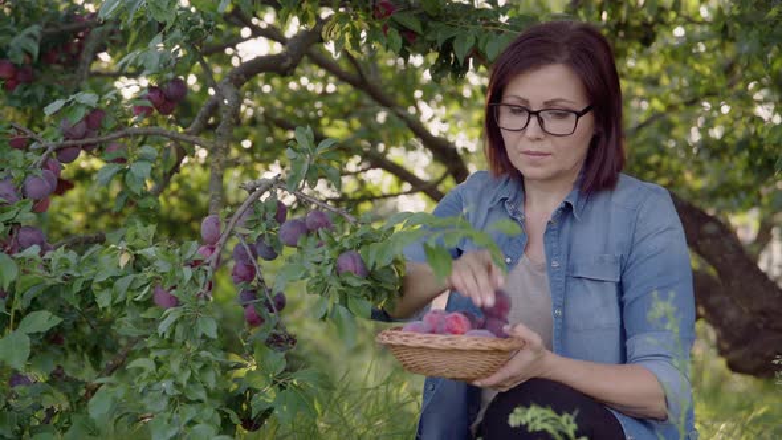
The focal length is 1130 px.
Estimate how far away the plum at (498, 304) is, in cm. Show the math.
Edges: (505, 291), (486, 316)
Real size ~ 5.5 cm
Size in pixels = sqrt((505 - 486)**2 + (316 - 291)**2) = 31 px
Depth = focal length * real size / size in pixels = 1130 * 5.5 / 31 = 200.5 cm
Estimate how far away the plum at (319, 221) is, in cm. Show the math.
Edges: (304, 221), (331, 221)
Real size ~ 4.8 cm
Size in pixels = 331 - 304 = 27 px
Depth = focal length * real size / size in pixels = 1130 * 4.8 / 27 = 200.9 cm
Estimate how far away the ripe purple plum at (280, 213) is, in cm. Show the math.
Edges: (282, 202), (279, 223)
Real size ~ 4.1 cm
Size in pixels = sqrt((282 - 279)**2 + (223 - 202)**2) = 21 px
Depth = focal length * real size / size in pixels = 1130 * 4.1 / 21 = 220.6 cm
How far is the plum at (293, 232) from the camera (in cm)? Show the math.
Edges: (278, 232), (307, 232)
Real size ~ 5.1 cm
Size in pixels = 307 - 278 = 29 px
Depth = focal length * real size / size in pixels = 1130 * 5.1 / 29 = 198.7 cm
